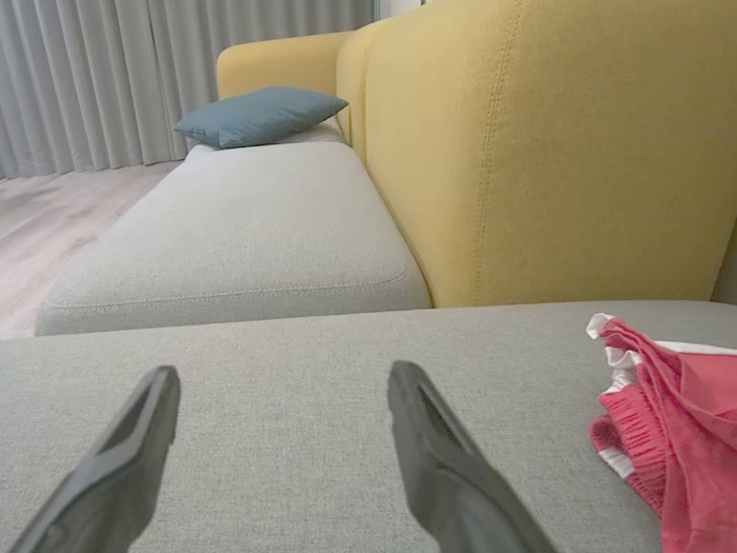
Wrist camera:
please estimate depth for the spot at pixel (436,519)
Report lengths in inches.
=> 3.2 in
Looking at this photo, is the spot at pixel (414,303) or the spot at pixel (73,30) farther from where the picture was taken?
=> The spot at pixel (73,30)
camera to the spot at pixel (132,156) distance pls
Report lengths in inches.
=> 144.0 in
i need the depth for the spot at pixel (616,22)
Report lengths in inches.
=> 21.8 in
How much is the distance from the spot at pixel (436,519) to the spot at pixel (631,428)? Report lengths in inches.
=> 9.2 in
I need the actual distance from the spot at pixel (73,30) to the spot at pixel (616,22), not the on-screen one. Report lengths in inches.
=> 149.3 in
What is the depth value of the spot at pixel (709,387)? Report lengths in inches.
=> 11.7 in
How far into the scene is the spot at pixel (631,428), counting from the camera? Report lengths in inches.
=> 10.9 in
